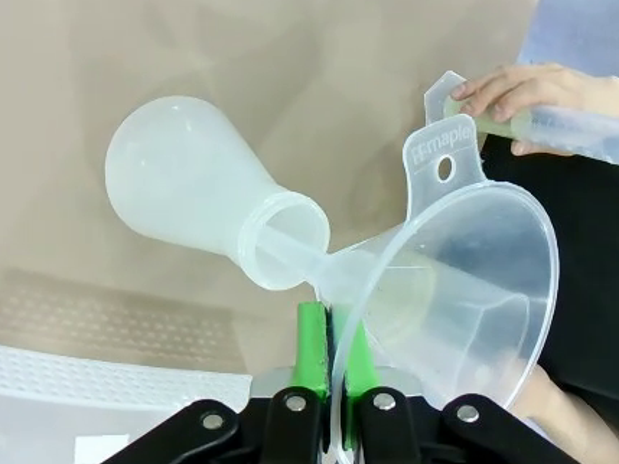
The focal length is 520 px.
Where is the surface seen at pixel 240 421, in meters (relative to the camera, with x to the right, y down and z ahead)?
(-0.014, 0.038, 0.100)

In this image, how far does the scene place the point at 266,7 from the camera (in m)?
0.373

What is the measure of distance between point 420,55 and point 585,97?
164mm

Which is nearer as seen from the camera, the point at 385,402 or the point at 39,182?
the point at 385,402

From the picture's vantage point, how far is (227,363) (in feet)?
1.532

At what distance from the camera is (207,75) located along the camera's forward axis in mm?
366

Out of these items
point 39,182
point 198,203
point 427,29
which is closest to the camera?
point 198,203

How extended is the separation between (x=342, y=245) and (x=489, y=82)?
0.669 ft

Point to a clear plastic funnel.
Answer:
(468,286)

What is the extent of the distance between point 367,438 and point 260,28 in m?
0.348

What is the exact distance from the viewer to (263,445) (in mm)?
92

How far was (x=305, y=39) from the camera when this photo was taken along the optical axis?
402mm

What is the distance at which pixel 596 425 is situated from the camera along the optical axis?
0.466m

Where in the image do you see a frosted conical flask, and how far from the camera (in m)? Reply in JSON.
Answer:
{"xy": [194, 198], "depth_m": 0.277}

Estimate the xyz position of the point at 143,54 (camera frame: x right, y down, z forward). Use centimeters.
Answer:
(-11.5, -12.2, 33.4)

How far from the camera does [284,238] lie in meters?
0.243

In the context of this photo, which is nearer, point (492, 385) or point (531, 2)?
point (492, 385)

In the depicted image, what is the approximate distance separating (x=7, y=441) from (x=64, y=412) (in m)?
0.058

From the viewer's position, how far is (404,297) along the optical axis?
0.184m
